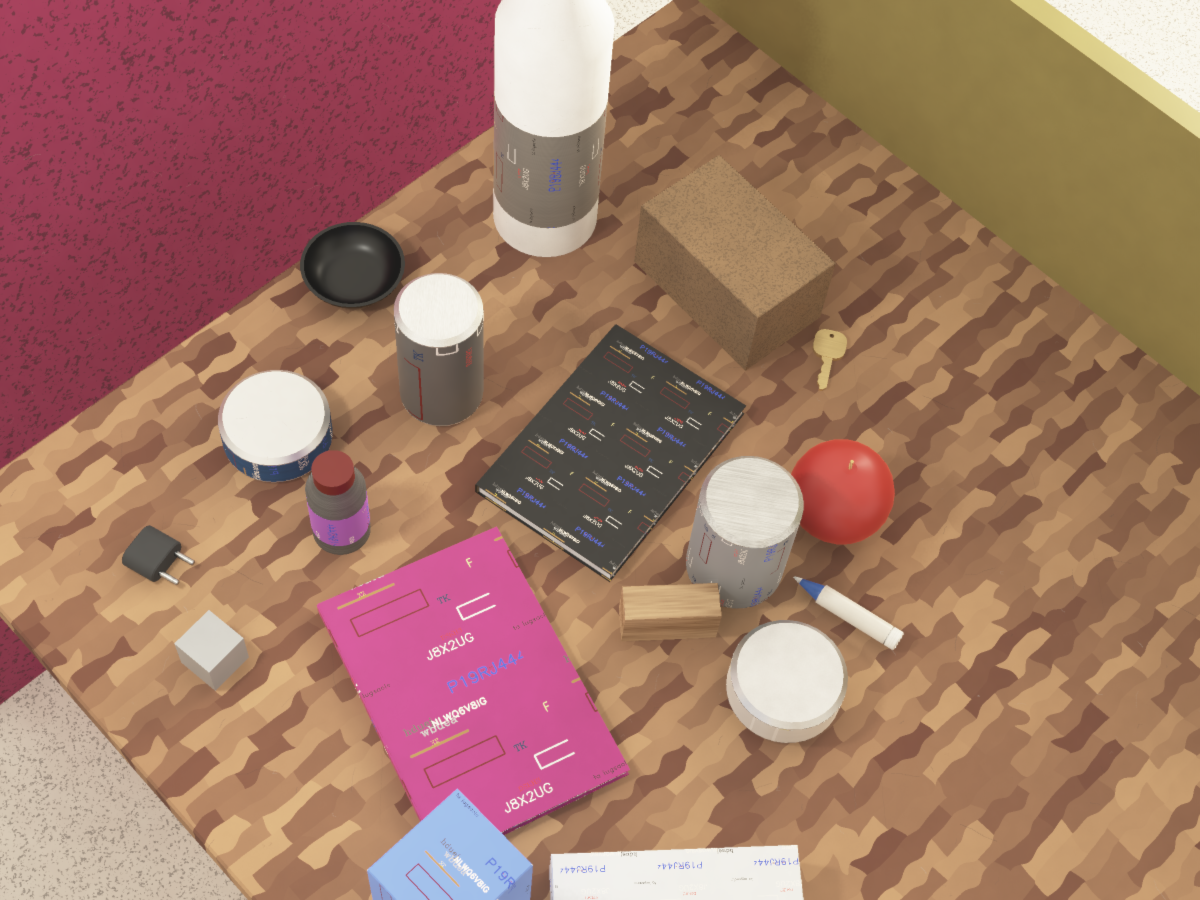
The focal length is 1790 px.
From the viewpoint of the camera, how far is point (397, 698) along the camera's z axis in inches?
50.64

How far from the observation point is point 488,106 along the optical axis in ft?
6.527

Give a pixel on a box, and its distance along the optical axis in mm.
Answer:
[732, 261], 1412 mm

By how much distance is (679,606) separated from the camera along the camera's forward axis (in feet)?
4.276

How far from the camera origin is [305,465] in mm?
1369

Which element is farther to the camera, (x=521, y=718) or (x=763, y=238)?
(x=763, y=238)

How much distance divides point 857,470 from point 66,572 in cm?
59.2

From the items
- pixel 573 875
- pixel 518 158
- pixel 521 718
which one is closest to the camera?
pixel 573 875

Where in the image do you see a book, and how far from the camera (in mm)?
(472, 686), 1294 mm

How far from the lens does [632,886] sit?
1.202 m

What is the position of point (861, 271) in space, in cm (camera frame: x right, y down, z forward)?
(22.0, -15.0, 151.0)

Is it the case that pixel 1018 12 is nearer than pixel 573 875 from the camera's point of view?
No

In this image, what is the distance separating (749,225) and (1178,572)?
16.90 inches

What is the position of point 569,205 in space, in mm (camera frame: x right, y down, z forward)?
(-25, -197, 1445)

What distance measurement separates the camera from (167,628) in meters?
1.314

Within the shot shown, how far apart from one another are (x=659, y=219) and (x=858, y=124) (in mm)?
263

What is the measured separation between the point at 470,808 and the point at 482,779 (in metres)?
0.196

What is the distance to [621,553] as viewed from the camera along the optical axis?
1.351 metres

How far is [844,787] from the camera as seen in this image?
50.52 inches
